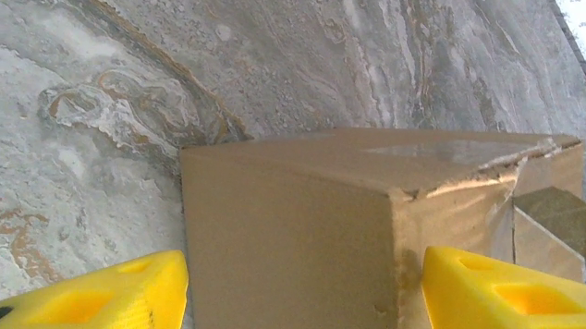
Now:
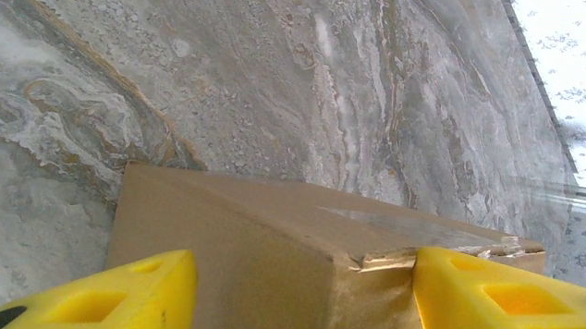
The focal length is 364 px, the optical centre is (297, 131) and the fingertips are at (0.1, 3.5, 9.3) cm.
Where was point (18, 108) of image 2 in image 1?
[95, 98]
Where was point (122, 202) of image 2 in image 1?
[185, 179]
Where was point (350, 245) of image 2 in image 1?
[400, 179]
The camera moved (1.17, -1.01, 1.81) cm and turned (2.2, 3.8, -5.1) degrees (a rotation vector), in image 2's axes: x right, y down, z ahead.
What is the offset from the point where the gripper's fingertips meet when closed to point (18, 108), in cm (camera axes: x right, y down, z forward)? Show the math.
Match in image 1: (95, 98)
Lens distortion: small
Corrected for the turn = (95, 98) rotated by (-2.2, -3.8, 5.1) degrees = (66, 91)
Parallax in x = 66 - 18 = 48 px
Pixels from centre = 66 - 297 = -231 px
Depth = (focal length · move right - pixels from centre · move ahead) / parallax = (364 · 1.17 - (-231) · 1.81) / 48 = (425.88 - (-418.11)) / 48 = 843.99 / 48 = 17.6 cm
Right of the camera ≈ -13.7 cm
Down from the camera ≈ -1.1 cm
Offset = (right, down, depth) - fingertips = (-13.7, -1.1, 17.6) - (0.1, 3.5, 9.3) = (-13.8, -4.6, 8.3) cm
Between the fingers? no
